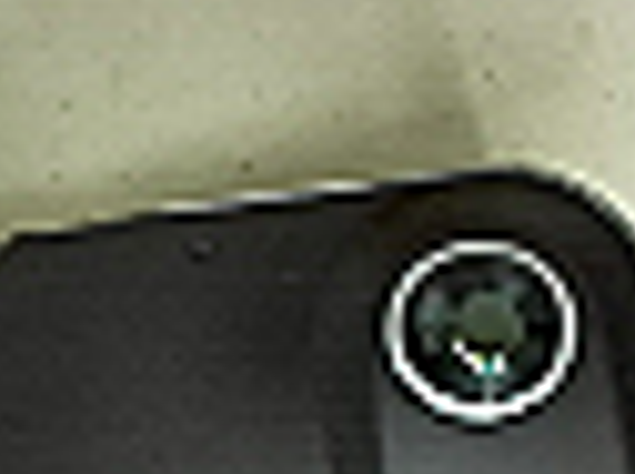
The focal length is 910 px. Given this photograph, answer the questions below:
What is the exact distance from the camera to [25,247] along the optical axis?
1.000 ft

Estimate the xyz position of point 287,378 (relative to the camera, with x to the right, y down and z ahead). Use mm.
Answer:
(-9, 44, 281)

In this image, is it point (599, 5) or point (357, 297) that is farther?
point (599, 5)

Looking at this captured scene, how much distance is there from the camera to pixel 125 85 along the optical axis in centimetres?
60.0

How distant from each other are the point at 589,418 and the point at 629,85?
0.34 m

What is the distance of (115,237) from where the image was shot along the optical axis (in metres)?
0.30

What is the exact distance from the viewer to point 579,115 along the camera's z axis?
56.1 cm

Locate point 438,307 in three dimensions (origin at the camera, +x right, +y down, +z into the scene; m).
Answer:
(0.034, 0.021, 0.270)

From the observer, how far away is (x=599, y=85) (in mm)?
563

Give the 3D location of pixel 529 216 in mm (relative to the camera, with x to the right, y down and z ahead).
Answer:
(62, -5, 283)

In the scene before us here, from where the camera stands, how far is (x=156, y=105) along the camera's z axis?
0.59m

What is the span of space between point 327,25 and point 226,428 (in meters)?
0.36

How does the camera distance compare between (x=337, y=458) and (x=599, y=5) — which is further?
(x=599, y=5)

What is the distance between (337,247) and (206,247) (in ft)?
0.14

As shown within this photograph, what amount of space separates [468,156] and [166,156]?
0.614ft

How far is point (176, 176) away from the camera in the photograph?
23.07 inches

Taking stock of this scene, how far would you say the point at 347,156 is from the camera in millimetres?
574

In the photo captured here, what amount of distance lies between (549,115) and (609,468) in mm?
331

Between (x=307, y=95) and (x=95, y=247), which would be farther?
(x=307, y=95)

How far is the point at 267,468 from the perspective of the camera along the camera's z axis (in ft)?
0.90

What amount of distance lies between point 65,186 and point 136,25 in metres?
0.12
